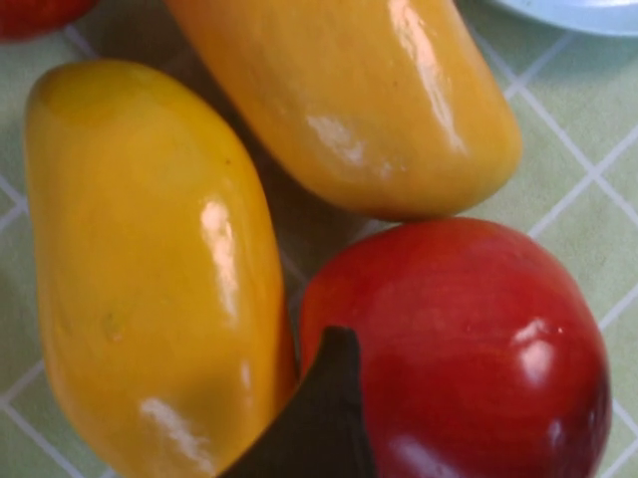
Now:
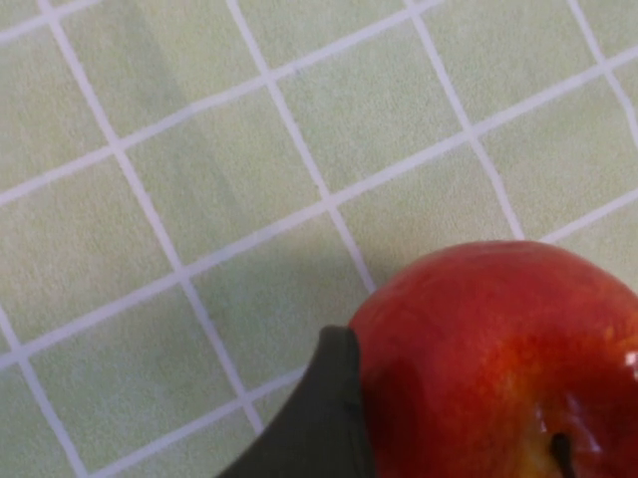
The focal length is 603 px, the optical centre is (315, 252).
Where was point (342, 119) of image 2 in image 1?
out of view
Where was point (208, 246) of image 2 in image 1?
out of view
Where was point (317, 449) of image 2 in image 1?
on the gripper
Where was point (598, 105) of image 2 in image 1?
out of view
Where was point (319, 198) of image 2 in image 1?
out of view
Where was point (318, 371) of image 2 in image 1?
on the gripper
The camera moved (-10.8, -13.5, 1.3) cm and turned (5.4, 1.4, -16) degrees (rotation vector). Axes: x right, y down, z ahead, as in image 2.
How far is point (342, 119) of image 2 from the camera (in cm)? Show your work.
In image 1: out of view, so can't triangulate
Depth ≈ 18.1 cm
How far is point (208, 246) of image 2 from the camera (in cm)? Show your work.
In image 1: out of view, so can't triangulate
Depth ≈ 17.5 cm
